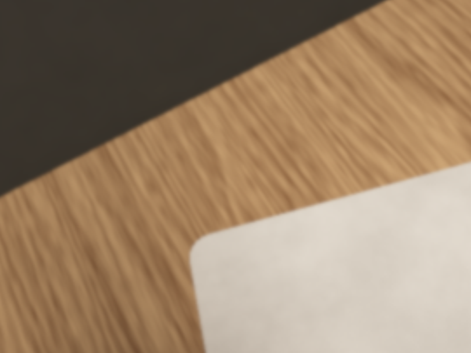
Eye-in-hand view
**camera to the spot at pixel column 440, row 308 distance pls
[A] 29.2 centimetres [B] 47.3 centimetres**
A

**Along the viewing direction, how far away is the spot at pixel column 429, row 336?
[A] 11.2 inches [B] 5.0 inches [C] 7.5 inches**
A

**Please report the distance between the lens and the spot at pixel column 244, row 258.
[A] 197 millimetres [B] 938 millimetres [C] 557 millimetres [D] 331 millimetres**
D

